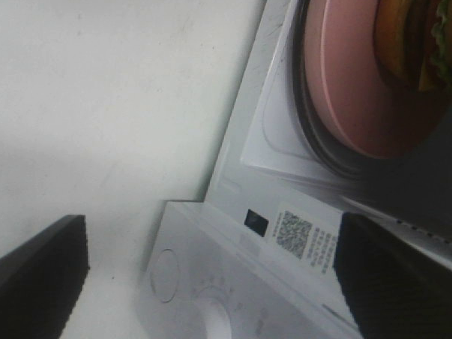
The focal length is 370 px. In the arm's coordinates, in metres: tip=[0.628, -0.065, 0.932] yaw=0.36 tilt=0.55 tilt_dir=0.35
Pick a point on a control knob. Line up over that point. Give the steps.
Control knob: at (216, 321)
Going straight down, the gripper lands at: (74, 110)
Gap right in the picture ≈ 0.037 m
Gap up in the picture ≈ -0.098 m
Picture right, in the arm's axes = (cos(yaw), sin(yaw)) = (cos(0.36), sin(0.36)) = (0.936, 0.352)
Picture up, in the arm's axes = (-sin(yaw), cos(yaw)) = (-0.352, 0.936)
Move = gap right × picture right + gap up × picture up = 0.037 × (0.936, 0.352) + (-0.098) × (-0.352, 0.936) = (0.069, -0.079) m
Goal = tip + move = (0.628, -0.065) + (0.069, -0.079) = (0.697, -0.144) m
Length of the move = √(0.069² + (-0.079)²) = 0.105 m
Already lined up (within 0.02 m)? 0.105 ≥ 0.02, so no
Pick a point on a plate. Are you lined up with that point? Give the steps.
Plate: at (348, 70)
Going straight down, the gripper lands at: (74, 110)
Gap right in the picture ≈ 0.205 m
Gap up in the picture ≈ 0.020 m
Picture right, in the arm's axes = (cos(yaw), sin(yaw)) = (cos(0.36), sin(0.36)) = (0.936, 0.352)
Picture up, in the arm's axes = (-sin(yaw), cos(yaw)) = (-0.352, 0.936)
Move = gap right × picture right + gap up × picture up = 0.205 × (0.936, 0.352) + 0.020 × (-0.352, 0.936) = (0.185, 0.091) m
Goal = tip + move = (0.628, -0.065) + (0.185, 0.091) = (0.813, 0.026) m
Length of the move = √(0.185² + 0.091²) = 0.206 m
Lined up (within 0.02 m)? 0.206 ≥ 0.02, so no
